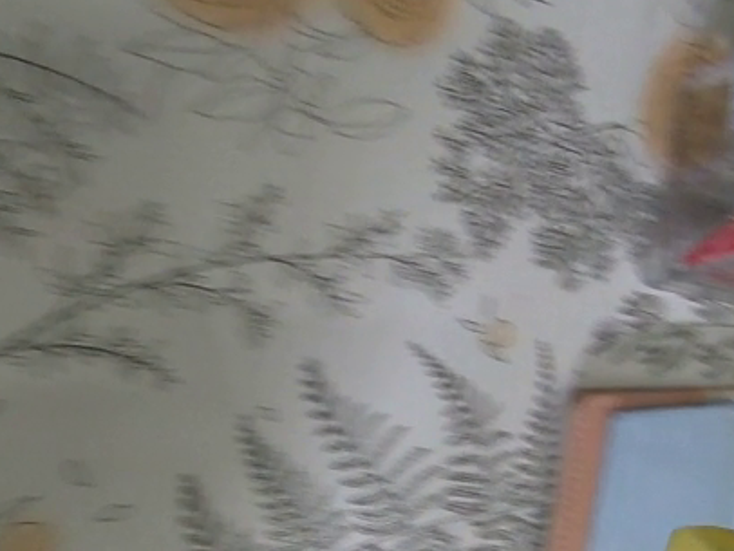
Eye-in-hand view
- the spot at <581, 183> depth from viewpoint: 0.199m.
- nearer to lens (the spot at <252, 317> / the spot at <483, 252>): The spot at <252, 317>.
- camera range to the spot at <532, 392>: 0.200m.
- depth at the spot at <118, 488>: 0.141m.
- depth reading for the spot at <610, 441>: 0.207m.
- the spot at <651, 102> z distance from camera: 0.210m.
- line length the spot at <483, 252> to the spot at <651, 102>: 0.071m.
